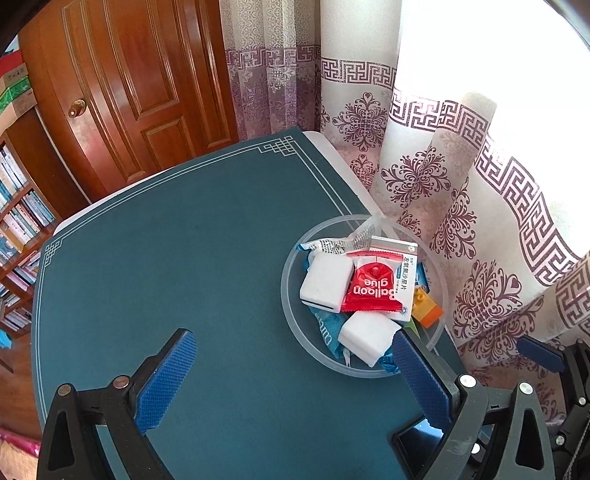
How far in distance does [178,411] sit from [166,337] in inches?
4.11

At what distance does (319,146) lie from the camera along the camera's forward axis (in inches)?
19.78

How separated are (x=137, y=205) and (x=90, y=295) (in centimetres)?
21.0

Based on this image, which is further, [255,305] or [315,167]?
[315,167]

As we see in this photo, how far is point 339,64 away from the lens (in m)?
0.355

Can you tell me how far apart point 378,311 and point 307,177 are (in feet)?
0.953

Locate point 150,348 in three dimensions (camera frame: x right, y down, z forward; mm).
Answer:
(-205, 148, 269)

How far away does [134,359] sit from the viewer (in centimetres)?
25.8

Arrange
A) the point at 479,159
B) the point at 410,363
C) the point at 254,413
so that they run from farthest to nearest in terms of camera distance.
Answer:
the point at 254,413, the point at 479,159, the point at 410,363

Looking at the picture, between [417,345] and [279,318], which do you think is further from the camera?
[279,318]

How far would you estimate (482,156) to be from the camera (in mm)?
198

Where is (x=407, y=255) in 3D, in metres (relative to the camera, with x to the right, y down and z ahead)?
(0.138, 0.017, 0.272)

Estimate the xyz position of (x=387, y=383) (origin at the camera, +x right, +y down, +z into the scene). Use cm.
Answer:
(11.5, 17.5, 24.3)

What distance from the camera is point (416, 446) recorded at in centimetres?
18.3

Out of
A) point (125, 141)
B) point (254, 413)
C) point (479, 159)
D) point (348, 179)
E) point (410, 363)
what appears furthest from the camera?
point (125, 141)

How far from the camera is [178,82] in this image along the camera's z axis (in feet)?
2.257

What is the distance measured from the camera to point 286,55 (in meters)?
0.399

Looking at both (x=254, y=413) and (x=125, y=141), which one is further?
(x=125, y=141)

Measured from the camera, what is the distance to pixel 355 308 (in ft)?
0.777

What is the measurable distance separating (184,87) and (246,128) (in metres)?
0.443

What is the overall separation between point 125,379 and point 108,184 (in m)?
1.158

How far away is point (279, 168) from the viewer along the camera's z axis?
459 mm

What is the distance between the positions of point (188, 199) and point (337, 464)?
488 millimetres
